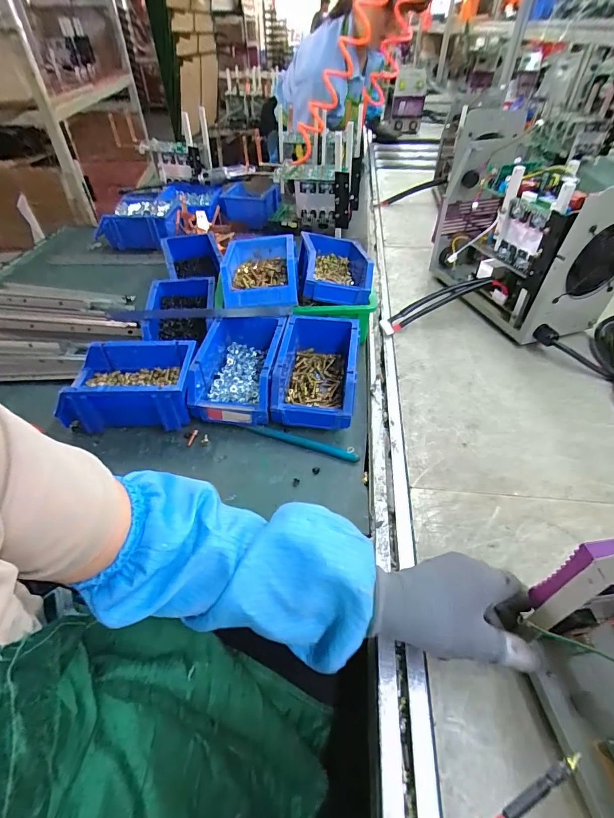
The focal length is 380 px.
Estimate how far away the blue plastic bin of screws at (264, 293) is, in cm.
59.1
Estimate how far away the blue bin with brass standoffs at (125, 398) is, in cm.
49.0
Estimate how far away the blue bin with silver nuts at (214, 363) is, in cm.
51.7
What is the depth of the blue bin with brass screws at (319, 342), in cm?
51.2
